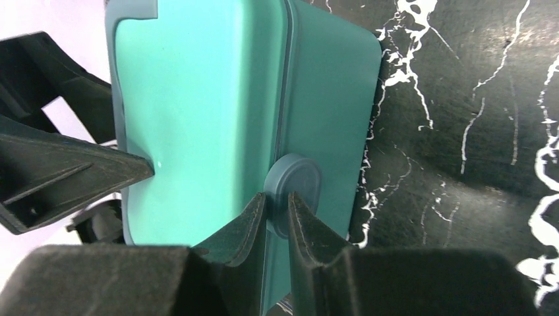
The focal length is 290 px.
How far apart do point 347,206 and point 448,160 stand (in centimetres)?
9.0

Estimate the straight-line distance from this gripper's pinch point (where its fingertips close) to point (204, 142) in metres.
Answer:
0.049

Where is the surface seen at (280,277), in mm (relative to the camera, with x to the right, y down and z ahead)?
(0, 78, 191)

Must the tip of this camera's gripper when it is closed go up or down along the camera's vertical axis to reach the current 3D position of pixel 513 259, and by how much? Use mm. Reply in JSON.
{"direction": "down", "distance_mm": 49}

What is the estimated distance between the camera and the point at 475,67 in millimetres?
191

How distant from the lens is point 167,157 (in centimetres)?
18.3

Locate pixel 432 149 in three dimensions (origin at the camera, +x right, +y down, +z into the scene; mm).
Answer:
(117, -9, 217)

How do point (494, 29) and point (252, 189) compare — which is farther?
point (494, 29)

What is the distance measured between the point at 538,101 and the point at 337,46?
0.127 meters

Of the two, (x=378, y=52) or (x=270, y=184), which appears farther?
(x=378, y=52)

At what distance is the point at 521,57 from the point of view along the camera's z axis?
0.175m

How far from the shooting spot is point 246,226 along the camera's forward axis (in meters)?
0.095

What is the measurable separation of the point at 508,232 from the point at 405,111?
11.1cm

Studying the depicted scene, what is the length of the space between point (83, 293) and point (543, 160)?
23.7cm

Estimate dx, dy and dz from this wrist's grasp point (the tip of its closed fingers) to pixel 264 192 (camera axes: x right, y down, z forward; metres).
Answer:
(-0.006, -0.002, 0.002)

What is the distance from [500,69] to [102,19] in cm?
68.4

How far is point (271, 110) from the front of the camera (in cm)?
15.2

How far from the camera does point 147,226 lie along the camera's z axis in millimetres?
220

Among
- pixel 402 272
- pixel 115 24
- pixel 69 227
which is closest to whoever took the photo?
pixel 402 272

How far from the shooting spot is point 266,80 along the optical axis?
144 millimetres

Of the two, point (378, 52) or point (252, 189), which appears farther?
point (378, 52)

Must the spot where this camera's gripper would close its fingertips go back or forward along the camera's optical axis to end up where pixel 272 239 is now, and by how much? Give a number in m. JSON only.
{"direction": "forward", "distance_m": 0.023}

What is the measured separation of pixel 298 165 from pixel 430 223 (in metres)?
0.138

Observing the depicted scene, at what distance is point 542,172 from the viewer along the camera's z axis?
0.177 meters

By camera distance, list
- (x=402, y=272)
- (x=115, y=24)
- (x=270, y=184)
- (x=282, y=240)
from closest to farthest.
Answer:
(x=402, y=272) → (x=270, y=184) → (x=282, y=240) → (x=115, y=24)

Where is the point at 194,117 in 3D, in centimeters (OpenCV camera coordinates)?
(-4.7, -2.4, 15.8)

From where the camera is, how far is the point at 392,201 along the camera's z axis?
24.5cm
